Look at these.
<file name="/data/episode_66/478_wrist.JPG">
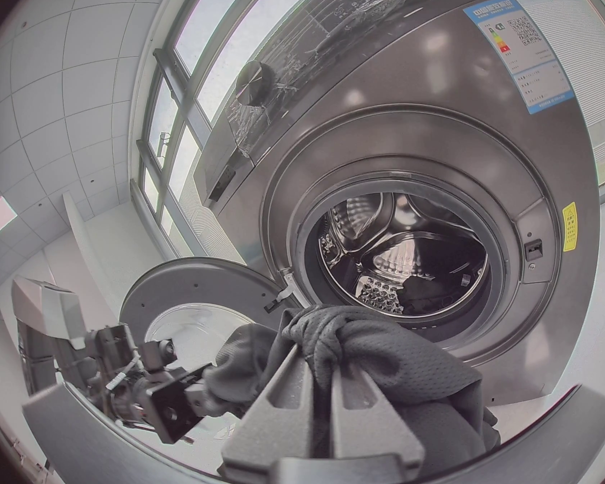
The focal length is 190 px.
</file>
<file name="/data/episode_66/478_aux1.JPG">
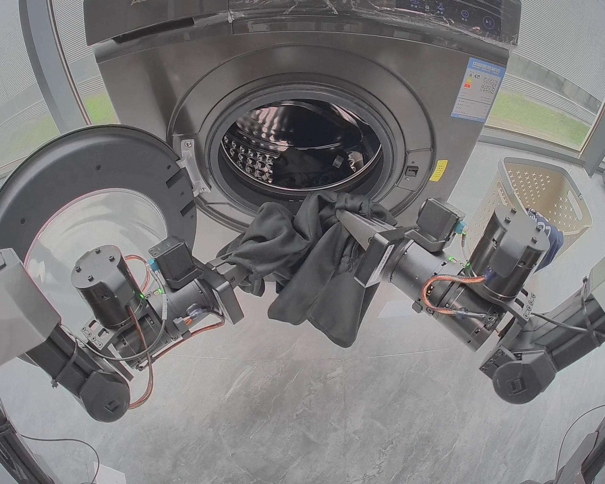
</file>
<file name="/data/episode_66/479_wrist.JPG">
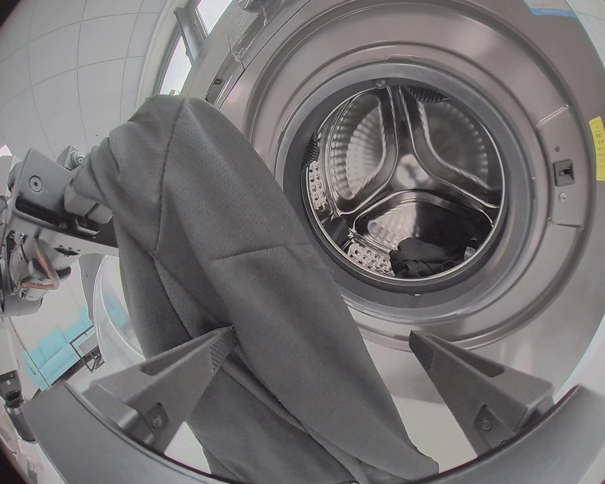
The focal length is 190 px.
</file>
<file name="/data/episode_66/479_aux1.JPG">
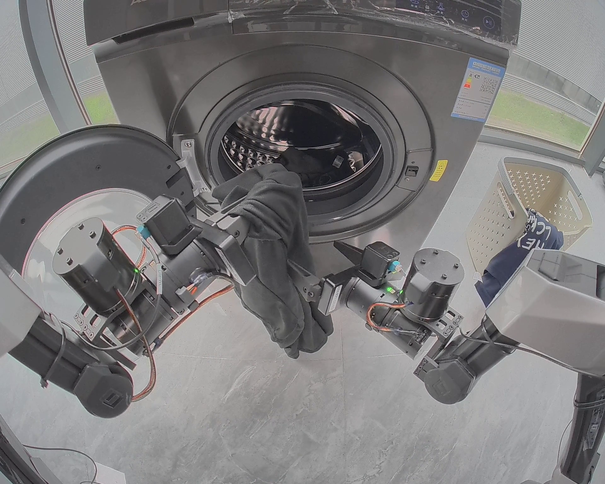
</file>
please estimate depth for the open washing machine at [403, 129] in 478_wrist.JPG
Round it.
15cm
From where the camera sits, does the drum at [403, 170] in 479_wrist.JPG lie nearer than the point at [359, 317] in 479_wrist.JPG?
Nope
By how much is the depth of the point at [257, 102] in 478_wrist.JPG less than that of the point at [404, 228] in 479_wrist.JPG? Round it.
26cm
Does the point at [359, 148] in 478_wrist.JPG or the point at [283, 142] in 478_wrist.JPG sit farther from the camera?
The point at [283, 142] in 478_wrist.JPG
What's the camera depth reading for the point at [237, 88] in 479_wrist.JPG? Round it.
22cm
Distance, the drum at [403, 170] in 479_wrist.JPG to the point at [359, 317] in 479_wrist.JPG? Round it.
35cm
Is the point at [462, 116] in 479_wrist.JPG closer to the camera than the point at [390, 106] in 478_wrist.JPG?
Nope
